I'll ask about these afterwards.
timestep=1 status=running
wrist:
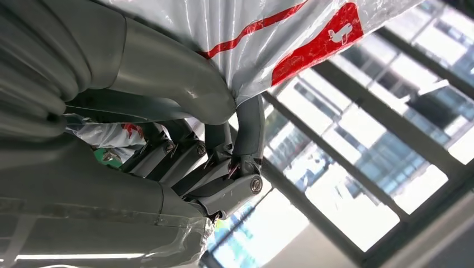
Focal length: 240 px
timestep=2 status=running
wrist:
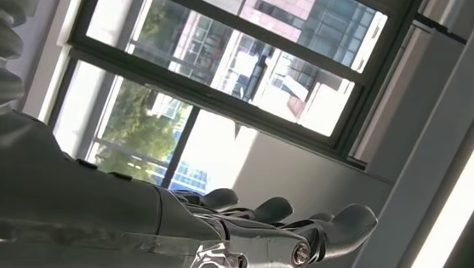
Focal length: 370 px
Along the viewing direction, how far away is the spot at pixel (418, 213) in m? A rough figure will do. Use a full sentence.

From where the picture was taken, the spot at pixel (418, 213) is about 2.3 m away.

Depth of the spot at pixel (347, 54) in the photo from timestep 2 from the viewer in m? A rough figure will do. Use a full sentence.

The depth of the spot at pixel (347, 54) in the photo from timestep 2 is 2.3 m.

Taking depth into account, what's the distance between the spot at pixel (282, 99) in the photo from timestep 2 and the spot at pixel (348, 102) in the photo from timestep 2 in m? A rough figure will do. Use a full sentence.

From the spot at pixel (282, 99) in the photo from timestep 2 to the spot at pixel (348, 102) in the photo from timestep 2 it is 0.4 m.

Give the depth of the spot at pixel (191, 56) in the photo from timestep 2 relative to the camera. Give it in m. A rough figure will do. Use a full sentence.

The depth of the spot at pixel (191, 56) in the photo from timestep 2 is 2.4 m.

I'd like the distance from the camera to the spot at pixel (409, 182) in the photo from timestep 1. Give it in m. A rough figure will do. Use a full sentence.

Relative to the camera, the spot at pixel (409, 182) in the photo from timestep 1 sits at a depth of 2.0 m.

